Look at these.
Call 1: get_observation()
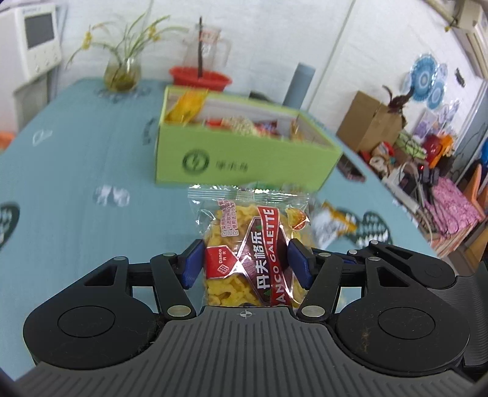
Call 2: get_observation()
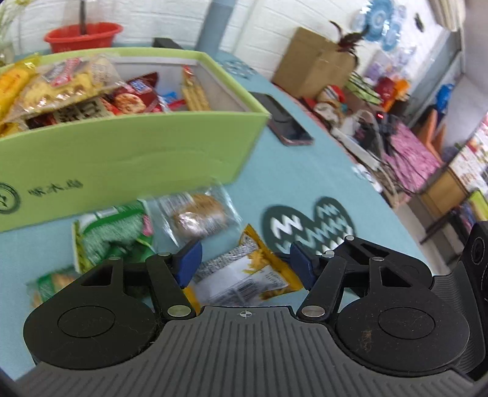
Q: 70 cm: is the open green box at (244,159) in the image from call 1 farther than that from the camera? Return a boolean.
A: False
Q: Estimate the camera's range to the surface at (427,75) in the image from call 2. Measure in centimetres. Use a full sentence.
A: From the lens, the surface at (427,75) in the image from call 2 is about 152.2 cm away.
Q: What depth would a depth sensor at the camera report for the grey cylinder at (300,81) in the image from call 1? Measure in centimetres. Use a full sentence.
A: The depth of the grey cylinder at (300,81) in the image from call 1 is 63.2 cm.
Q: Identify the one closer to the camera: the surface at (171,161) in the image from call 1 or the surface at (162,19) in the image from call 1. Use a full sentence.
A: In the depth comparison of the surface at (171,161) in the image from call 1 and the surface at (162,19) in the image from call 1, the closer one is the surface at (171,161) in the image from call 1.
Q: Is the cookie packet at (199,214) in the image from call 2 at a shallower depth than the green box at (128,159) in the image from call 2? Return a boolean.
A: False
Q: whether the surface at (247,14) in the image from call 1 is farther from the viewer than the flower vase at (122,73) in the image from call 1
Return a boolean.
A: True
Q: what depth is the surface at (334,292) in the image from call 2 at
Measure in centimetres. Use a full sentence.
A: Seen from the camera, the surface at (334,292) in the image from call 2 lies at a depth of 7.0 cm.
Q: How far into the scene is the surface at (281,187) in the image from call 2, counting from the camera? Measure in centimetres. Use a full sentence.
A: The camera sees the surface at (281,187) in the image from call 2 at a depth of 27.9 cm.
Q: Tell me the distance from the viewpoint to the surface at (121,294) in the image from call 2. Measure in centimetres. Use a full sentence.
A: The estimated depth of the surface at (121,294) in the image from call 2 from the camera is 6.2 cm.
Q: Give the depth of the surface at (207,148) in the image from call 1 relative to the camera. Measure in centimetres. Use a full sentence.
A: The surface at (207,148) in the image from call 1 appears at a camera distance of 28.0 cm.
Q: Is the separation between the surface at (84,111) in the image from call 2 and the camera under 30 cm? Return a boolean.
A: True
